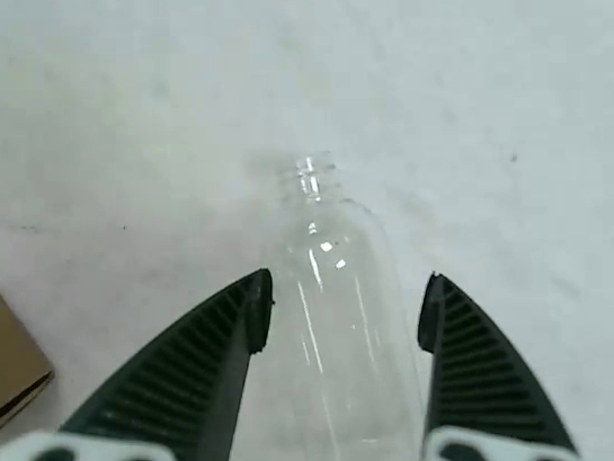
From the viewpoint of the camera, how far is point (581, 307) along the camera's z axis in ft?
0.56

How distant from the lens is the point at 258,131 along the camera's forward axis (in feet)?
0.59

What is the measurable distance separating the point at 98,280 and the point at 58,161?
47mm

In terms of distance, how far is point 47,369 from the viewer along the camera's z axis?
197mm

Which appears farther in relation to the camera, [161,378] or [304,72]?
[304,72]

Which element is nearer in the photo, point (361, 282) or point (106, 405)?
point (106, 405)

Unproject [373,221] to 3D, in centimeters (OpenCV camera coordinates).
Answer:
(2.3, -0.3, 17.9)

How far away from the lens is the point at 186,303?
19.1cm

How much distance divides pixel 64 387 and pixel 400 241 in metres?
0.14

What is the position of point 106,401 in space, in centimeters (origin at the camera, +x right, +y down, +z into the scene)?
(-3.5, 3.0, 8.9)

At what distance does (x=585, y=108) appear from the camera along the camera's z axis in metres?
0.17

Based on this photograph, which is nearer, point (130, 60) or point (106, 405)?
point (106, 405)

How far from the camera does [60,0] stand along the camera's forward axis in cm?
18.8

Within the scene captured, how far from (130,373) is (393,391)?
11.4cm

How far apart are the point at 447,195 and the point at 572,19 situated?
2.67 inches

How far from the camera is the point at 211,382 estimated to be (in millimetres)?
98

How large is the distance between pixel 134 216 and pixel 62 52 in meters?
0.07

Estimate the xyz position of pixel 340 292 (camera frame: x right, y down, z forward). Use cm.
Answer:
(1.2, 2.2, 18.3)

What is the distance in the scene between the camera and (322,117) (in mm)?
178

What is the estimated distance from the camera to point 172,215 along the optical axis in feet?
0.62

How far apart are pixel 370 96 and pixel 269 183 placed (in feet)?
0.15
